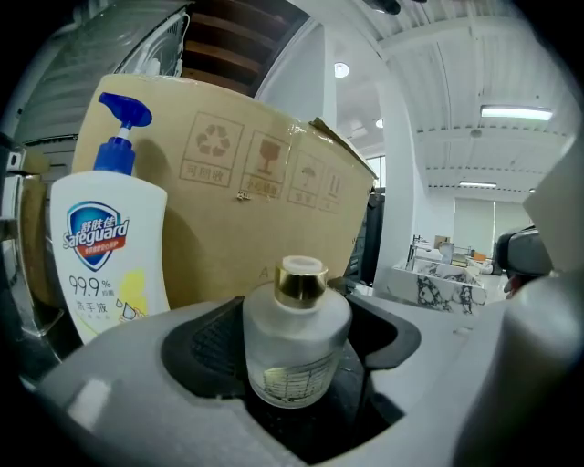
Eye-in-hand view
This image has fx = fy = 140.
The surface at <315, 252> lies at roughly 23 centimeters from the camera.
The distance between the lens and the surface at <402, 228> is 95 centimeters.
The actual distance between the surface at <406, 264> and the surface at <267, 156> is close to 92 centimeters.
